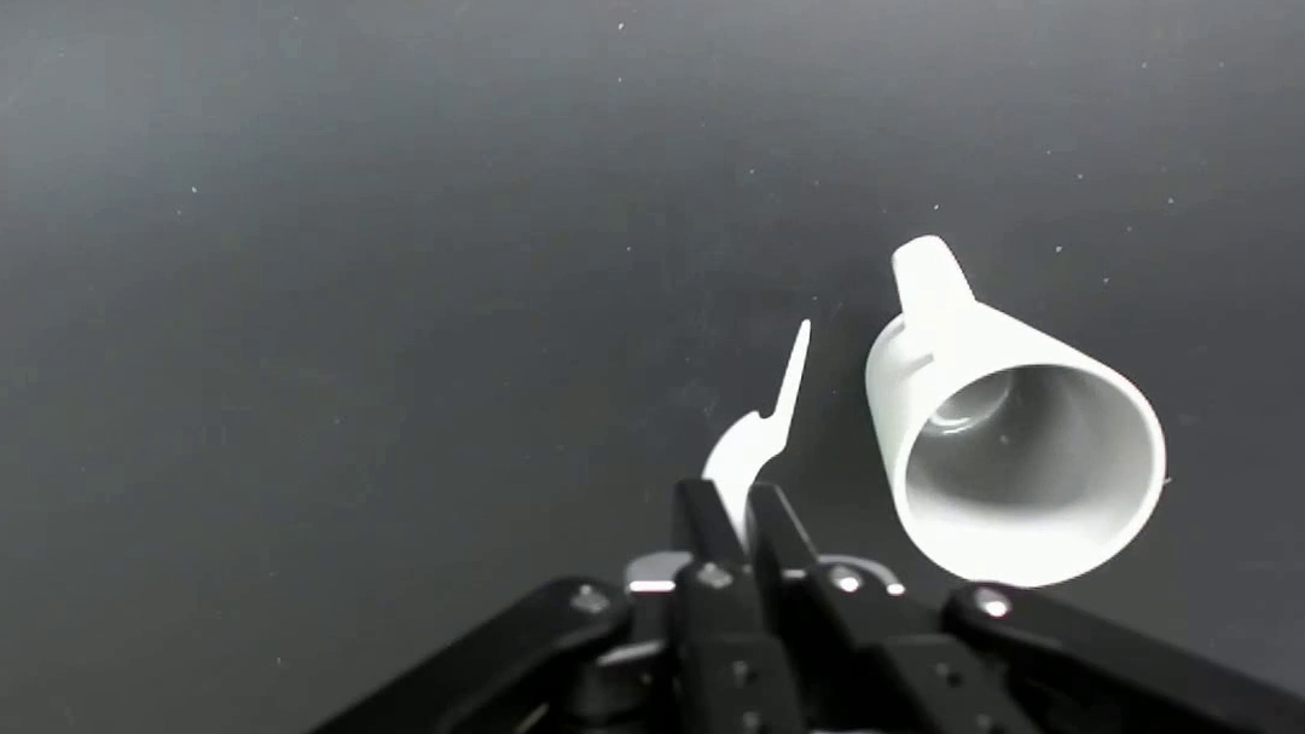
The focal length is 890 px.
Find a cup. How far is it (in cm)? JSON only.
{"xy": [1004, 508], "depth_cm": 34.7}
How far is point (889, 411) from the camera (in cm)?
32.8
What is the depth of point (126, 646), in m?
0.564
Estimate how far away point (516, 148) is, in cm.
41.5
